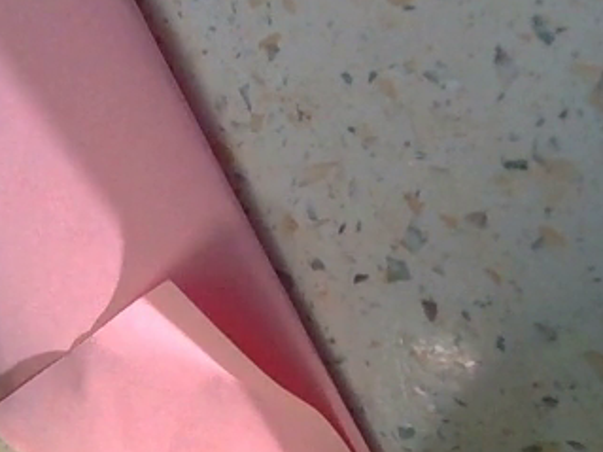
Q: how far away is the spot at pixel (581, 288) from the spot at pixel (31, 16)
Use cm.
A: Estimated: 8.5 centimetres.
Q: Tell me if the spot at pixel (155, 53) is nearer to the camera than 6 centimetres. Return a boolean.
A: False
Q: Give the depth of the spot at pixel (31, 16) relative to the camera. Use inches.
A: The depth is 4.4 inches.
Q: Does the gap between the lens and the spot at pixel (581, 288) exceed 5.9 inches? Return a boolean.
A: False
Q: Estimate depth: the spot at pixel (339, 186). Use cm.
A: 8.4 centimetres.
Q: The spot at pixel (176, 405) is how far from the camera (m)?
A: Roughly 0.110 metres from the viewpoint.
